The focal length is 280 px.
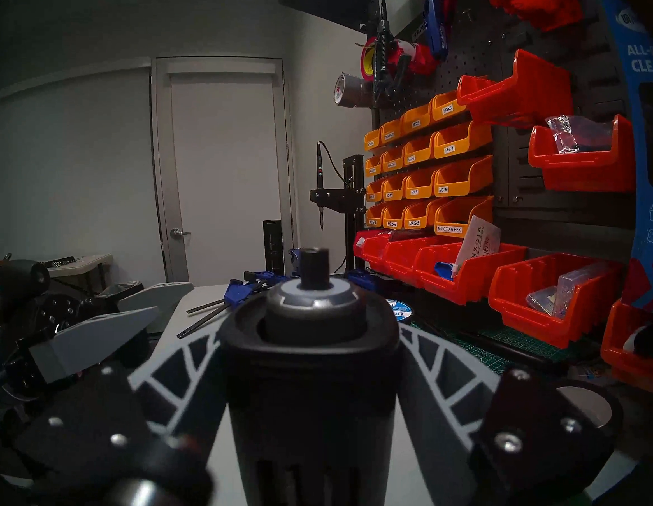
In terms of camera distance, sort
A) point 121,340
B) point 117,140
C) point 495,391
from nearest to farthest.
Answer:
point 495,391 → point 121,340 → point 117,140

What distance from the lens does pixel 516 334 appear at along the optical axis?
443 millimetres

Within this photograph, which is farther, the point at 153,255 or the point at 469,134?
the point at 153,255

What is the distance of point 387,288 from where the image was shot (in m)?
0.654

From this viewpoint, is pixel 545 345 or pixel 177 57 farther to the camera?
pixel 177 57

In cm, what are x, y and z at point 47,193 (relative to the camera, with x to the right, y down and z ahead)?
(-225.8, -48.7, 174.8)

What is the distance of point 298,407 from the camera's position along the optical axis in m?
0.075

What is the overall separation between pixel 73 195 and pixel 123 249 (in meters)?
0.606

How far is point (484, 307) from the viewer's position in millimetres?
548

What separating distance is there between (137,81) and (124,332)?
8.685ft

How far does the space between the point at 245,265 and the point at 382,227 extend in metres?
1.821

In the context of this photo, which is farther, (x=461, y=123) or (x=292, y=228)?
(x=292, y=228)

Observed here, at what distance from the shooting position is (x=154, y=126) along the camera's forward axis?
6.387 feet

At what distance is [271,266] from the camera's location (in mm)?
838

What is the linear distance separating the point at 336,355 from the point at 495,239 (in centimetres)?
49.1

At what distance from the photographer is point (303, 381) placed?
0.073 metres

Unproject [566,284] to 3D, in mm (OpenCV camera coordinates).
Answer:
(251, 32, 255)

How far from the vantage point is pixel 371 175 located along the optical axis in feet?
2.615

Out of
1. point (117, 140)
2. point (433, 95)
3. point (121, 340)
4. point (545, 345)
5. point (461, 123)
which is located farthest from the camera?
point (117, 140)

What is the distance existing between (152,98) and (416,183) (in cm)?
229.4

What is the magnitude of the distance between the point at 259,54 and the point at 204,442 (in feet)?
9.007

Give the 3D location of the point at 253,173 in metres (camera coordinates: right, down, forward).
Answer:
(-0.617, -0.683, 2.282)

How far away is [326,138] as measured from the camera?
154.0 centimetres
